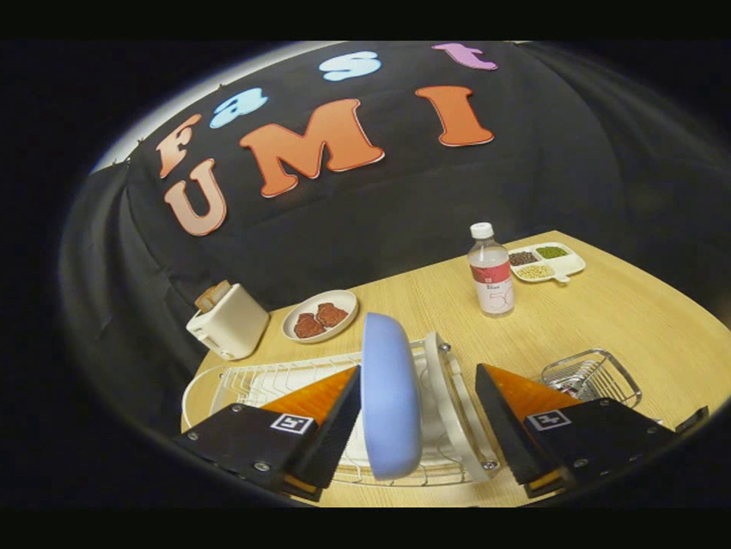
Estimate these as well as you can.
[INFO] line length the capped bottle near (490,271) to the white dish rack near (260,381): 45.6 cm
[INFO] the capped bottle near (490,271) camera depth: 30.9 cm
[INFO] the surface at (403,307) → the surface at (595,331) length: 35.2 cm
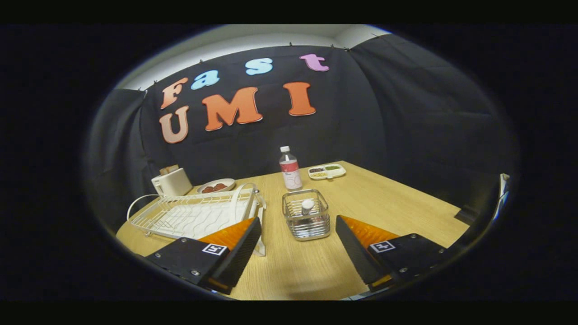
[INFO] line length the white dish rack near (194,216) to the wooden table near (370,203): 52.6 cm
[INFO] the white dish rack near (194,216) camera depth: 38.1 cm
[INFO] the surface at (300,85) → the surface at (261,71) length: 24.7 cm
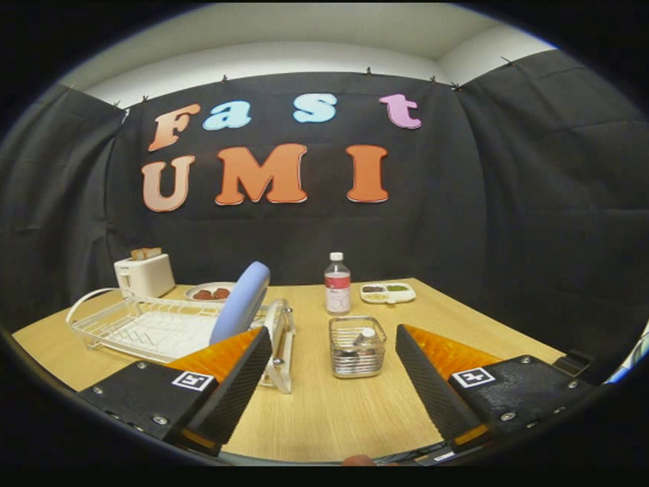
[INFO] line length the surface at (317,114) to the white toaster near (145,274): 85.7 cm
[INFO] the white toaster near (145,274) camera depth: 58.2 cm
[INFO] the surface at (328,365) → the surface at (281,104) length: 96.7 cm
